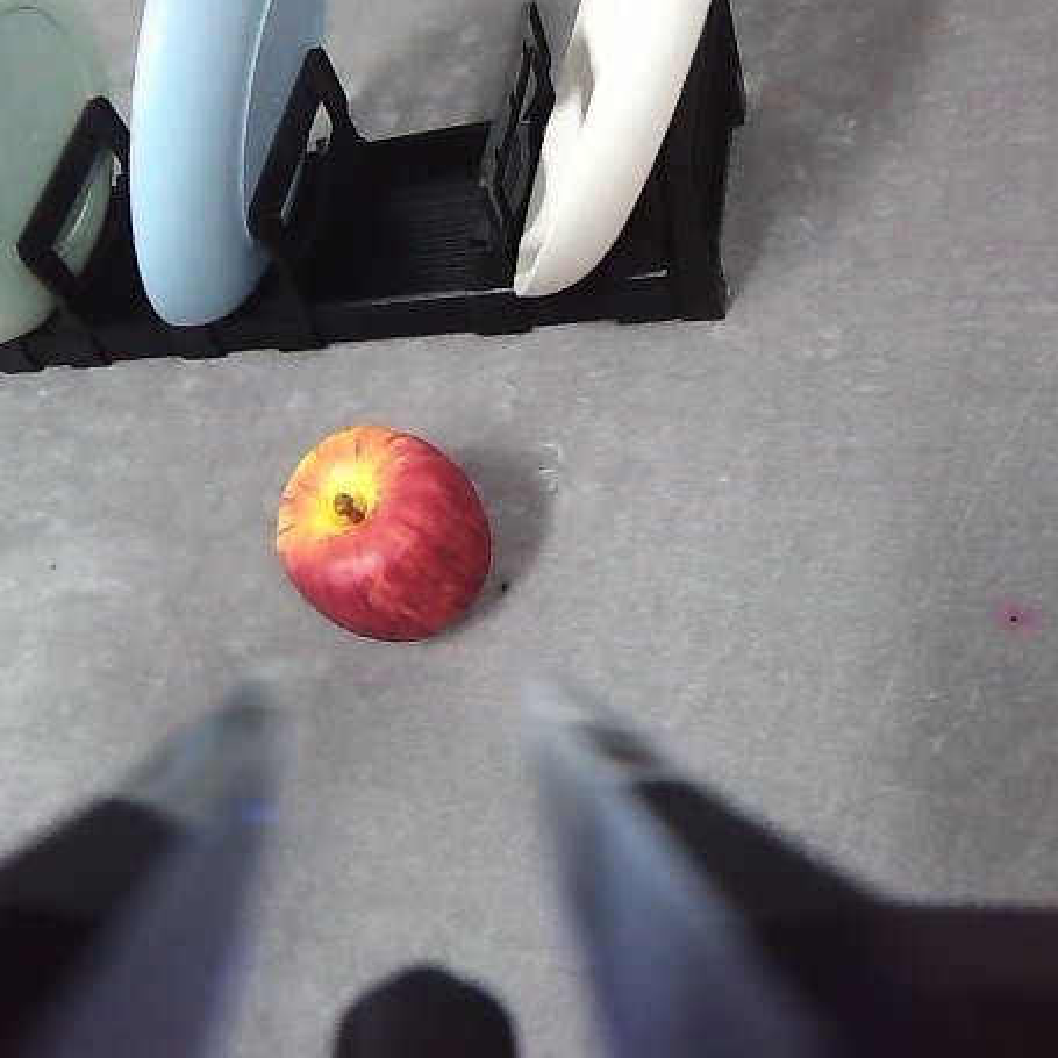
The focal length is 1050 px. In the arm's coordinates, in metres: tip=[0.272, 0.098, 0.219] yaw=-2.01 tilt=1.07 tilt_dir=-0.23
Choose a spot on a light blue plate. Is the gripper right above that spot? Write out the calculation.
Light blue plate: pixel (233, 17)
Spot straight below the gripper: (666, 1034)
Gap right in the picture ≈ -0.077 m
Gap up in the picture ≈ 0.281 m
Picture right, in the arm's axes = (cos(yaw), sin(yaw)) = (cos(-2.01), sin(-2.01)) = (-0.425, -0.905)
Picture up, in the arm's axes = (-sin(yaw), cos(yaw)) = (0.905, -0.425)
Move = gap right * picture right + gap up * picture up = -0.077 * (-0.425, -0.905) + 0.281 * (0.905, -0.425) = (0.287, -0.050) m
Goal = tip + move = (0.272, 0.098) + (0.287, -0.050) = (0.559, 0.048) m
Length of the move = sqrt(0.287^2 + (-0.050)^2) = 0.291 m
Lined up (within 0.02 m)? 0.291 >= 0.02, so no
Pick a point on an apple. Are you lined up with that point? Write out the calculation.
Apple: pixel (382, 524)
Spot straight below the gripper: (666, 1034)
Gap right in the picture ≈ -0.059 m
Gap up in the picture ≈ 0.137 m
Picture right, in the arm's axes = (cos(yaw), sin(yaw)) = (cos(-2.01), sin(-2.01)) = (-0.425, -0.905)
Picture up, in the arm's axes = (-sin(yaw), cos(yaw)) = (0.905, -0.425)
Move = gap right * picture right + gap up * picture up = -0.059 * (-0.425, -0.905) + 0.137 * (0.905, -0.425) = (0.149, -0.005) m
Goal = tip + move = (0.272, 0.098) + (0.149, -0.005) = (0.421, 0.093) m
Length of the move = sqrt(0.149^2 + (-0.005)^2) = 0.149 m
Lined up (within 0.02 m)? 0.149 >= 0.02, so no
